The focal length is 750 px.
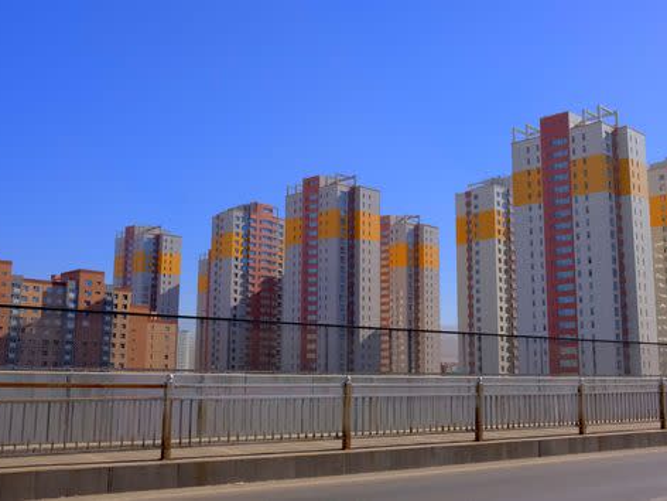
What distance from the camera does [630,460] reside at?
1371 cm

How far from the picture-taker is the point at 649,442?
1642 cm

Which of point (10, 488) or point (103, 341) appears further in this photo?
point (103, 341)

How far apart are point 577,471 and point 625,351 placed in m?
22.9

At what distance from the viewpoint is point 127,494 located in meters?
9.72

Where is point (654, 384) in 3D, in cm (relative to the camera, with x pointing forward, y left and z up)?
(2142, -926, -385)

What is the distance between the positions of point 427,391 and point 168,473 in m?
6.57

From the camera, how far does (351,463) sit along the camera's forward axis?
39.2ft

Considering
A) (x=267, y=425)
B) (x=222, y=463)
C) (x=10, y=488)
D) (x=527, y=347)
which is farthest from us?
(x=527, y=347)

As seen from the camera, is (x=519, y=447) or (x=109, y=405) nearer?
(x=109, y=405)

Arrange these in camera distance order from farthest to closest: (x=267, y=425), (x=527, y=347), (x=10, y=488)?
(x=527, y=347)
(x=267, y=425)
(x=10, y=488)

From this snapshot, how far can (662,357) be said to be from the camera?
32302 mm

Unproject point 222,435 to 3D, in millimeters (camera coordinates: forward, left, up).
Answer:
(13111, 1919, -3196)

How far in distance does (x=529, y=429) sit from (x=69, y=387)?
1040cm

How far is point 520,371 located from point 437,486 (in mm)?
26284

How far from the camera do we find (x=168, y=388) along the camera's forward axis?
35.3ft

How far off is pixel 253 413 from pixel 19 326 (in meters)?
5.06

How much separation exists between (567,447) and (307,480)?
632 centimetres

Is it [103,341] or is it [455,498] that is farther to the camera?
[103,341]

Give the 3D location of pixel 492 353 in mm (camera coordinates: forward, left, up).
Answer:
(31282, -6647, -4283)

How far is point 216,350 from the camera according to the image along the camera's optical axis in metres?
17.7

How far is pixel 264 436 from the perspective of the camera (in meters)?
13.2

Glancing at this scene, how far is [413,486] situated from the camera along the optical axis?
10.5m
